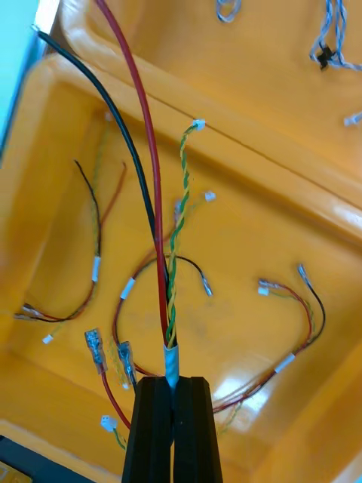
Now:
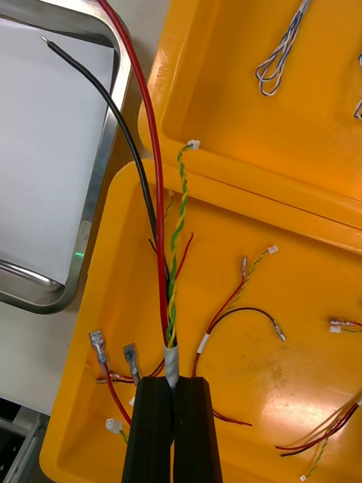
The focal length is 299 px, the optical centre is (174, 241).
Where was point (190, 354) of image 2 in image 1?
[113, 299]
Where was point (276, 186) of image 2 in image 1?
[203, 105]
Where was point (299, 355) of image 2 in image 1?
[225, 313]
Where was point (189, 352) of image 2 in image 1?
[113, 296]
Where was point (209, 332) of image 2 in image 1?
[134, 277]
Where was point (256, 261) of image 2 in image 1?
[191, 206]
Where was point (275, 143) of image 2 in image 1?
[225, 77]
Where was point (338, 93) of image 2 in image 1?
[299, 30]
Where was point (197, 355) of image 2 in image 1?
[121, 300]
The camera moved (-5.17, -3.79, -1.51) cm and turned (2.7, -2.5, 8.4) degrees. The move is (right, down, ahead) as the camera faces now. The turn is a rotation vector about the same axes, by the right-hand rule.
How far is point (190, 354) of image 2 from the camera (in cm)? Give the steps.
Same point in image 1: (113, 299)
Lens distortion: small
Without the rotation = (113, 299) rotated by (-2.7, 2.5, -8.4) degrees = (136, 321)
Parallax in x = 136 - 190 = -54 px
Pixels from centre = 136 - 174 = -38 px
Depth = (focal length * move right - pixels from centre * move ahead) / parallax = (299 * (-5.17) - (-38) * (-1.51)) / (-54) = (-1545.83 - 57.38) / (-54) = -1603.21 / (-54) = 29.7 cm
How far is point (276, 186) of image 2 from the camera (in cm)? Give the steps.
Same point in image 1: (203, 105)
Lens distortion: small
Without the rotation = (203, 105) rotated by (-2.7, 2.5, -8.4) degrees = (197, 118)
Parallax in x = 197 - 276 = -79 px
Pixels from centre = 197 - 174 = 23 px
Depth = (focal length * move right - pixels from centre * move ahead) / parallax = (299 * (-5.17) - 23 * (-1.51)) / (-79) = (-1545.83 - (-34.73)) / (-79) = -1511.1 / (-79) = 19.1 cm
